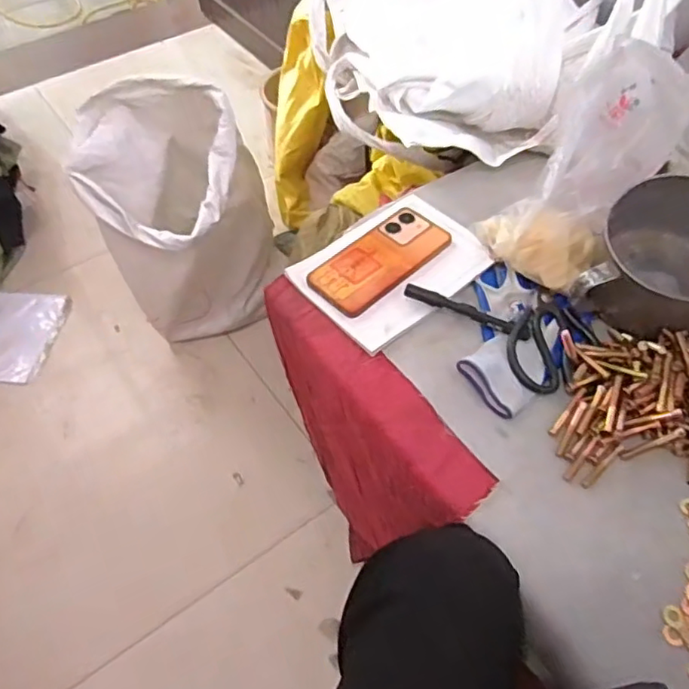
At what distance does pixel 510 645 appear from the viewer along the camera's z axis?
0.443 m

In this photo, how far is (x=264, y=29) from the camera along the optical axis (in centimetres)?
160.0

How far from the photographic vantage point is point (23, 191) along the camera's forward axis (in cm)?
136.1

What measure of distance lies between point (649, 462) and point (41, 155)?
1.444 m

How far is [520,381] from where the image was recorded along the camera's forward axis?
1.891ft

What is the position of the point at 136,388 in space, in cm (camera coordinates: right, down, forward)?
(-38.5, 8.2, 110.4)

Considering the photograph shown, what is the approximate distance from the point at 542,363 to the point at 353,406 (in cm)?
19.2

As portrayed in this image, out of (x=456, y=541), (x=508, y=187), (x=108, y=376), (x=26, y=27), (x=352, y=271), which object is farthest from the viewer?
(x=26, y=27)

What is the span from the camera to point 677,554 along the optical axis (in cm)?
48.5

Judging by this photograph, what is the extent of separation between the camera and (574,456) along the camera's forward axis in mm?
535

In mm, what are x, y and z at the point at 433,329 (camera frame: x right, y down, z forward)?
(93, -16, 623)

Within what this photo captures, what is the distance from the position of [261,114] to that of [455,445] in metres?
1.210

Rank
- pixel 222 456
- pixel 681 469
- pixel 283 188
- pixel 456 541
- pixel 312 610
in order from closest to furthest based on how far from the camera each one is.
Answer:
pixel 456 541 < pixel 681 469 < pixel 312 610 < pixel 222 456 < pixel 283 188

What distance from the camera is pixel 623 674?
43.7cm

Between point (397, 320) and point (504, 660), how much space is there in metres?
0.324

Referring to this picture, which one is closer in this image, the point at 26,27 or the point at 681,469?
the point at 681,469

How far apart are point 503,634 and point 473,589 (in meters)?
0.037

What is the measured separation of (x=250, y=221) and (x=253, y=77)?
2.890 feet

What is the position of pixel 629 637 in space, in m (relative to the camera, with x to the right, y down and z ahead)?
(0.216, 0.222, 0.451)

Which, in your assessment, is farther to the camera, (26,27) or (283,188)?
(26,27)

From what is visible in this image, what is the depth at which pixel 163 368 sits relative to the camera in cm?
112.6

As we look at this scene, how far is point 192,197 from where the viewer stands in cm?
106.1

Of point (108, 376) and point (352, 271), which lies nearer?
point (352, 271)
